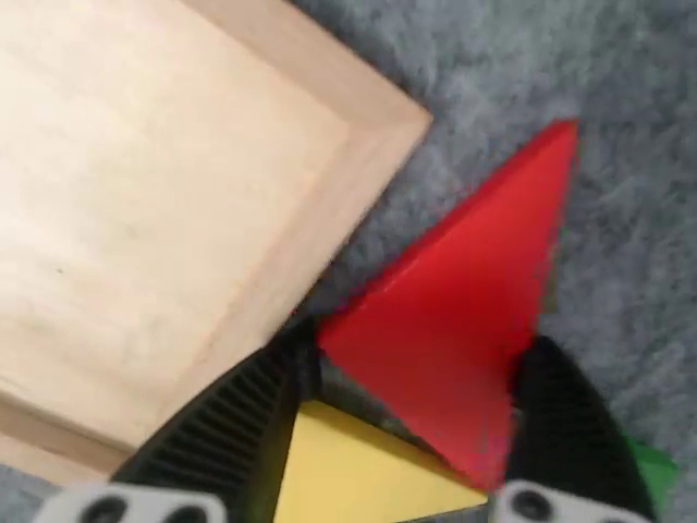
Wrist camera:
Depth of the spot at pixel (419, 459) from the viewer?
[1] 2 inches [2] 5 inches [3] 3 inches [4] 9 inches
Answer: [2]
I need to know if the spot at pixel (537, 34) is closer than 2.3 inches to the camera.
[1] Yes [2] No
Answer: [2]
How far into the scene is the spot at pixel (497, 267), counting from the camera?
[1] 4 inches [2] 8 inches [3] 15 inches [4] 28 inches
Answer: [1]
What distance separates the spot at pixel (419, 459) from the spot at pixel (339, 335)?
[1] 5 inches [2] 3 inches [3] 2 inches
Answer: [3]
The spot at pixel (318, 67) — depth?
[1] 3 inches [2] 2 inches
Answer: [1]
